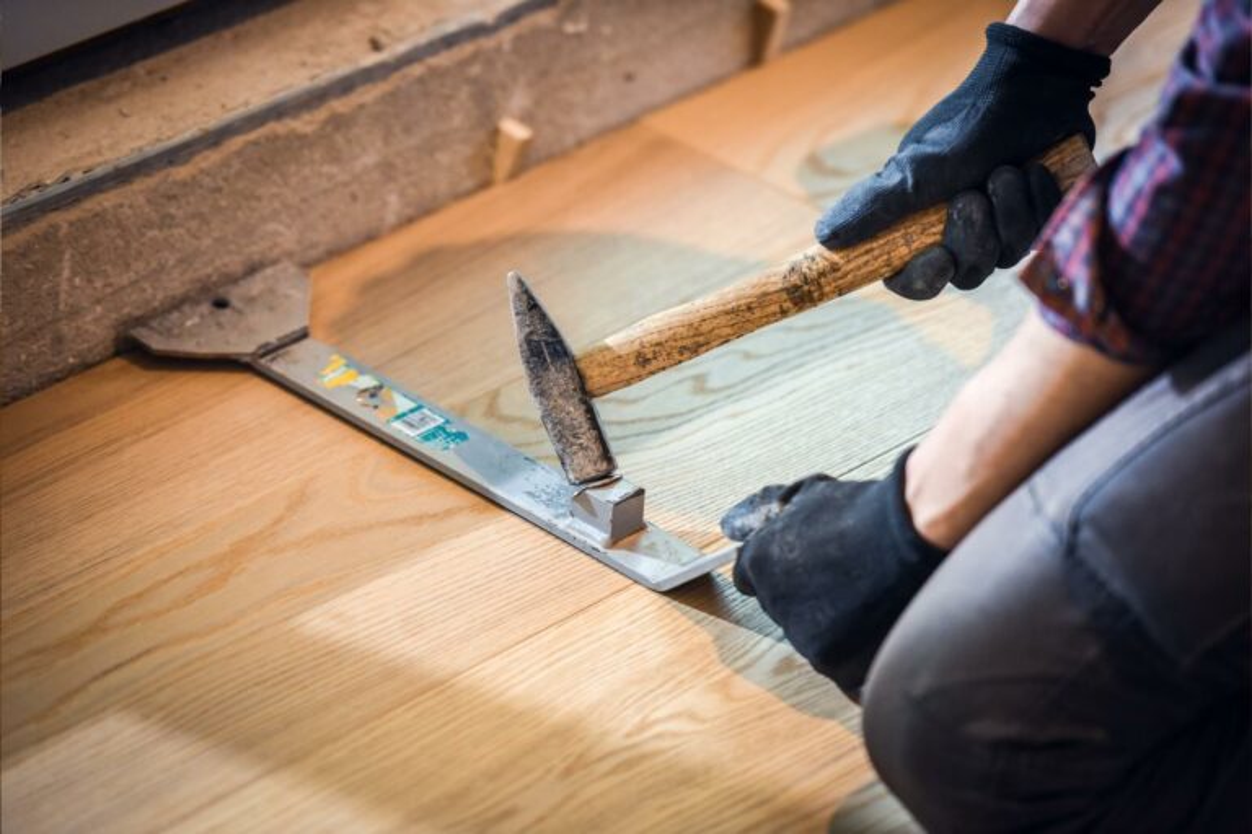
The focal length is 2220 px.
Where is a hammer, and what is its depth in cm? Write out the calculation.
Location: (709, 326)
Edge pixels: (538, 399), (1086, 155)
Span in pixels = √((1086 − 538)² + (399 − 155)²) = 600 px
Physical span ≈ 29.2 cm
Depth = focal length × physical span / span in pixels = 2220 × 29.2 / 600 = 108.0 cm
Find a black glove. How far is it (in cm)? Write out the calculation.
Location: (978, 163)
Edge pixels: (887, 284), (1076, 49)
Span in pixels = √((1076 − 887)² + (284 − 49)²) = 302 px
Physical span ≈ 14.7 cm
Depth = focal length × physical span / span in pixels = 2220 × 14.7 / 302 = 108.1 cm
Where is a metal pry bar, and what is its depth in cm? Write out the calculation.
Location: (419, 425)
Edge pixels: (189, 303), (708, 572)
Span in pixels = √((708 − 189)² + (572 − 303)²) = 585 px
Physical span ≈ 31.8 cm
Depth = focal length × physical span / span in pixels = 2220 × 31.8 / 585 = 120.7 cm
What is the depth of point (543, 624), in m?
1.099
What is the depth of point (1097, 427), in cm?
92.9
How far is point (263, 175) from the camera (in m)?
1.301
